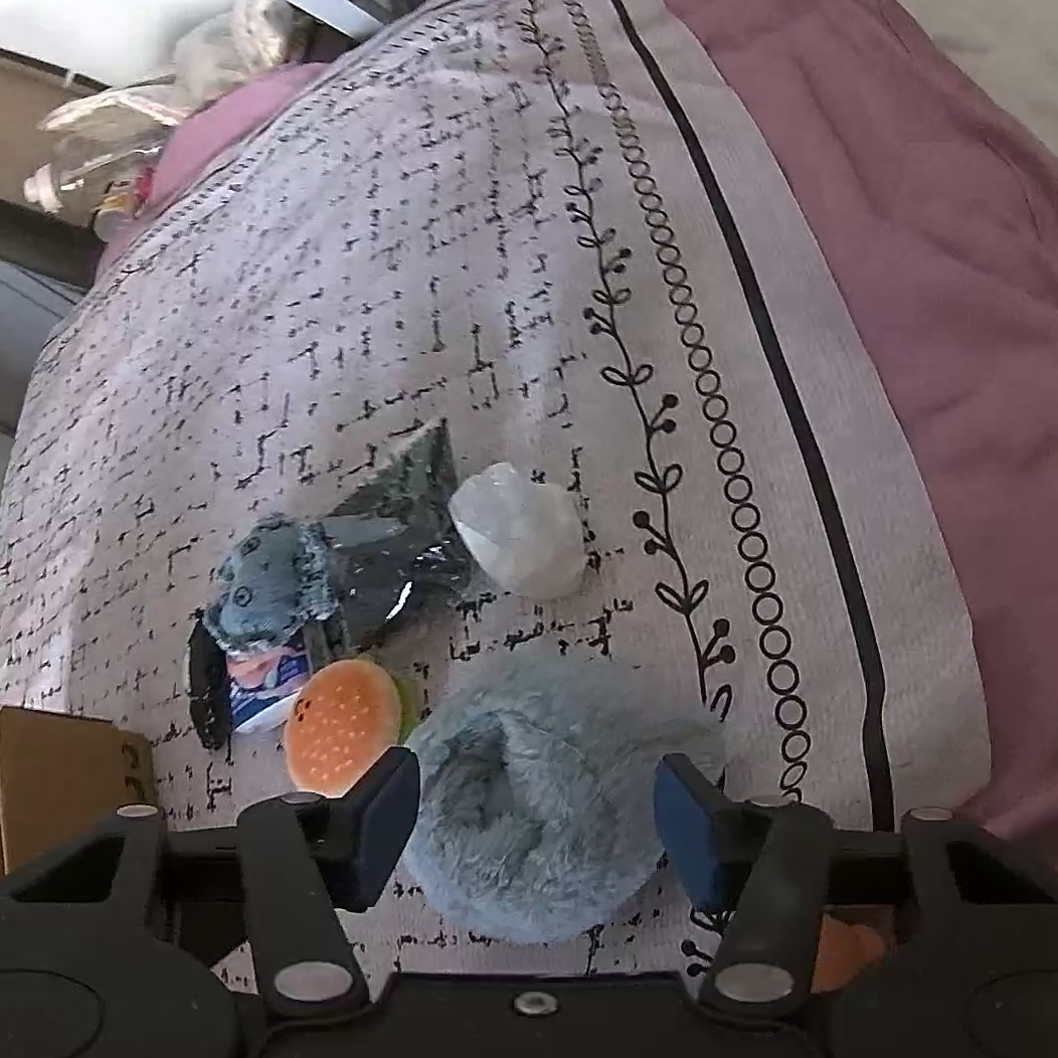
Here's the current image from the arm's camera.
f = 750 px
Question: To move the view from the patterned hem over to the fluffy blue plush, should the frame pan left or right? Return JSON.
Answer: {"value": "left"}

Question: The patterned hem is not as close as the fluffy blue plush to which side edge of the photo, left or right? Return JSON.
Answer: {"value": "left"}

